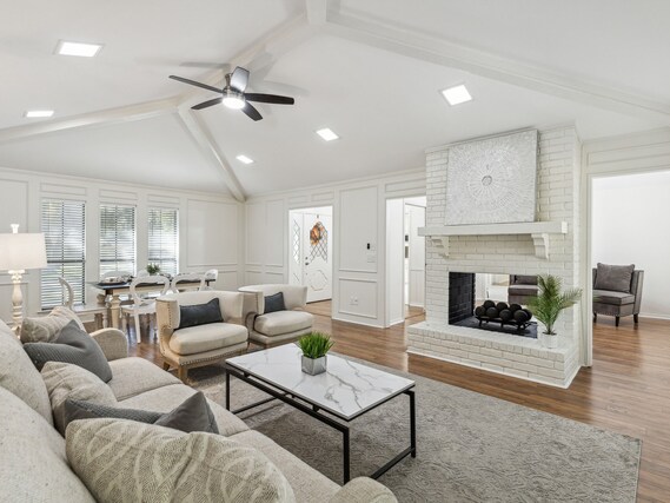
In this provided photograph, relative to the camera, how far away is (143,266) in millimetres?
6865

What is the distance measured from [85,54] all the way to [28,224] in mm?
3950

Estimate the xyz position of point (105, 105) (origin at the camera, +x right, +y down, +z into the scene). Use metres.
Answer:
(-2.70, -1.72, 4.31)

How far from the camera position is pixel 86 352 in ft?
6.89

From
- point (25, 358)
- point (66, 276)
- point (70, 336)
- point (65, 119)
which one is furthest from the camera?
point (66, 276)

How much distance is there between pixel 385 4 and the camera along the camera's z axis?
2.48 meters

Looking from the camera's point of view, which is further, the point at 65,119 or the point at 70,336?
the point at 65,119

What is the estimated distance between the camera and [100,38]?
2756mm

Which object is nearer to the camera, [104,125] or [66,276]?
[104,125]

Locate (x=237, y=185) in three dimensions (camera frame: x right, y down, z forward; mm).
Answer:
(-2018, -1375, 7493)

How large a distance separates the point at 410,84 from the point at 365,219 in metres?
2.65

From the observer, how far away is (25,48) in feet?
9.02

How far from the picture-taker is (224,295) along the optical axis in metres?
4.00

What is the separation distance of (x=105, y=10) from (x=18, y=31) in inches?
26.1

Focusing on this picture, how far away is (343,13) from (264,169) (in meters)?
3.99

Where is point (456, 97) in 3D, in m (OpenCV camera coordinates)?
(1.20, -1.52, 3.46)

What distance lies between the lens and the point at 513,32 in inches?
95.7

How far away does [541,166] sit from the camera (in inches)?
144

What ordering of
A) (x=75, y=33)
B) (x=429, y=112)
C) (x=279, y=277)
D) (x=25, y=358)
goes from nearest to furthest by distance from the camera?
(x=25, y=358), (x=75, y=33), (x=429, y=112), (x=279, y=277)

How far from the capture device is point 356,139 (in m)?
4.76

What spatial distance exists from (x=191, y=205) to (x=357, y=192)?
3691 mm

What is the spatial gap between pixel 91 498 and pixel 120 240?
22.4ft
